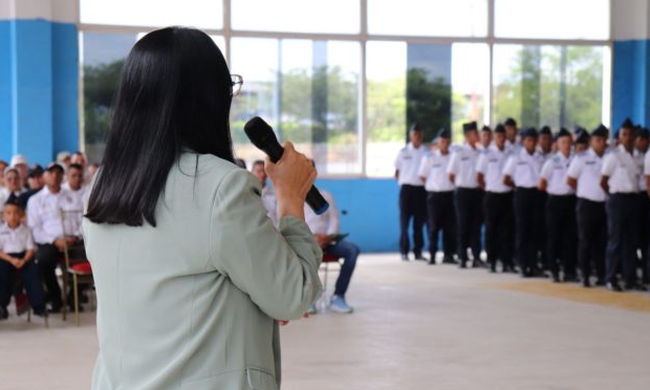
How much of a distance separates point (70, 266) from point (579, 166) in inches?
187

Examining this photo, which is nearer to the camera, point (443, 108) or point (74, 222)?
point (74, 222)

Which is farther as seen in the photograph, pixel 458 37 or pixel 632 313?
pixel 458 37

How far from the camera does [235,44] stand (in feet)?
39.3

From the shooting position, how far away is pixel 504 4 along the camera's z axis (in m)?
12.8

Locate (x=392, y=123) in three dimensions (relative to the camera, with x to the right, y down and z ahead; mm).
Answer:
(908, -964, 12623)

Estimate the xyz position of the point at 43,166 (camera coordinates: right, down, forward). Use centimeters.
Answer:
(-324, -33, 1084)

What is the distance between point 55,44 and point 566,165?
6.05 metres

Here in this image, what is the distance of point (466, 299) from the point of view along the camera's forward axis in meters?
8.09

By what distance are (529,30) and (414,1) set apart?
1690 millimetres

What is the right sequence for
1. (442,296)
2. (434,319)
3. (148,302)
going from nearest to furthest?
(148,302)
(434,319)
(442,296)

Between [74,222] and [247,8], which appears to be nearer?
[74,222]

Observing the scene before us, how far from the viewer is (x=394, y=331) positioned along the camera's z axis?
6503 millimetres

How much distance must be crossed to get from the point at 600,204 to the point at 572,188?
1.30 ft

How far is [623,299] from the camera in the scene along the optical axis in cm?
804

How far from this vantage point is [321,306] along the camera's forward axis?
7.60m

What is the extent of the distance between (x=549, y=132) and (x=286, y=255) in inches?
365

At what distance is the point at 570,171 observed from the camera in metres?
8.94

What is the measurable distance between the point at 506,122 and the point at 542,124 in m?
2.35

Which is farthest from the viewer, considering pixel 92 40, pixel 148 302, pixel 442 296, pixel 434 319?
pixel 92 40

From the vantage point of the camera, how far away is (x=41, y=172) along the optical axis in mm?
8880

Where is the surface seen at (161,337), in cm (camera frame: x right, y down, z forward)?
(-25, 22, 142)

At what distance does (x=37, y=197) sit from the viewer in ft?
25.0
